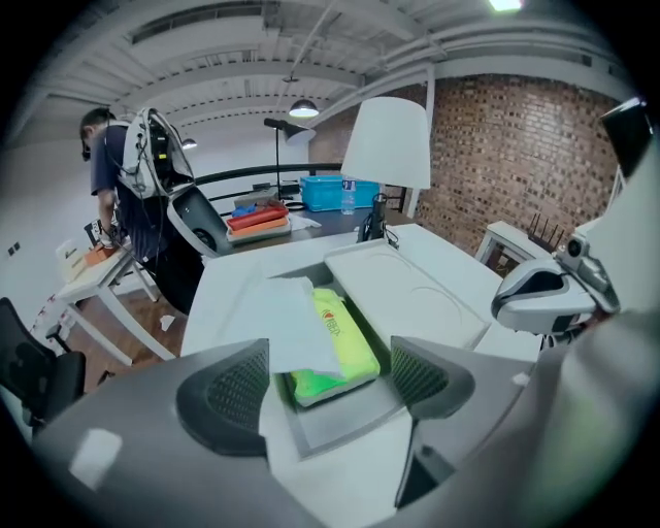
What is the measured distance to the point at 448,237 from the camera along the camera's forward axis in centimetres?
180.1

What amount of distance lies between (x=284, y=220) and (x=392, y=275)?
1.376 feet

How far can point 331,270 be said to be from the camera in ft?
0.827

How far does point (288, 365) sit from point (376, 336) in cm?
10.8

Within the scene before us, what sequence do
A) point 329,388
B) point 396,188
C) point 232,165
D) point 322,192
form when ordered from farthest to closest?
point 232,165 → point 396,188 → point 322,192 → point 329,388

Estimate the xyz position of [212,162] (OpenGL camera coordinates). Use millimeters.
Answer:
(-3343, 2903, -3349)

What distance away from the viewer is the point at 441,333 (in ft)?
0.484

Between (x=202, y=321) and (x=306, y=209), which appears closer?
(x=202, y=321)

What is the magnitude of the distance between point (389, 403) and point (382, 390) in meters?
0.019

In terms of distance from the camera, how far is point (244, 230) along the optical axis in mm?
458

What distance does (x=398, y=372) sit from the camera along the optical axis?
0.072 m

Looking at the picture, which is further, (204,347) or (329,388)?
(204,347)

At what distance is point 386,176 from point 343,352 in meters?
0.305

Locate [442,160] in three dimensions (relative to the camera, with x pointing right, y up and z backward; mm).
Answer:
(1476, 1358, -1548)

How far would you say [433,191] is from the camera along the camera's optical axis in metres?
1.816

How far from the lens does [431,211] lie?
1.941 m

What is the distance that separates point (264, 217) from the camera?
48.7 cm
